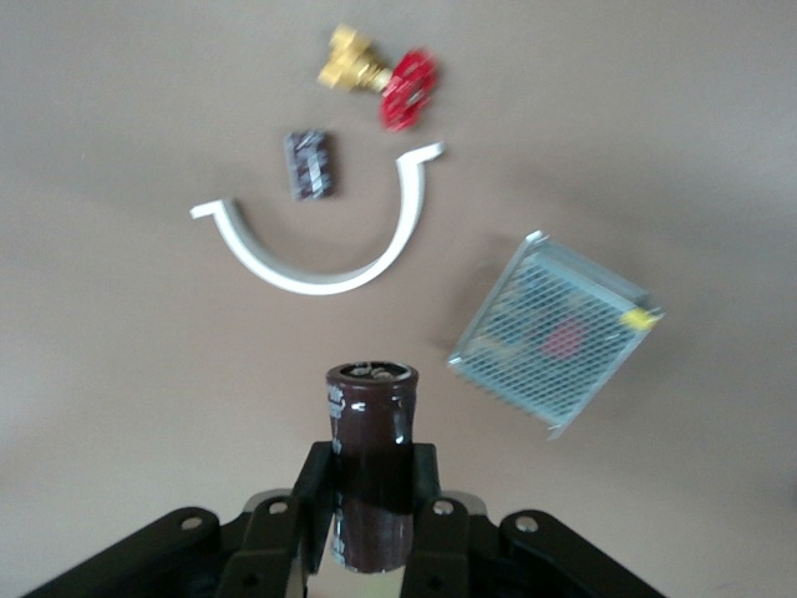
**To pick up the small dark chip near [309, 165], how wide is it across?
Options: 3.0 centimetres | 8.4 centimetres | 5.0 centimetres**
3.0 centimetres

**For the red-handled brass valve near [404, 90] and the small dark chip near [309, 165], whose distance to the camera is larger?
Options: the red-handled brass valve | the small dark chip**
the small dark chip

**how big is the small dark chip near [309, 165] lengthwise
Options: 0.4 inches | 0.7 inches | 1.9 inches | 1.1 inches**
1.9 inches

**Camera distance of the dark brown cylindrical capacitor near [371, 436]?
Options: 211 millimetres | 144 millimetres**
144 millimetres

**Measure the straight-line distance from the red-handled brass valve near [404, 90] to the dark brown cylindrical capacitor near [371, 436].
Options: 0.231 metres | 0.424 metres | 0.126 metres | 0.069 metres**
0.231 metres

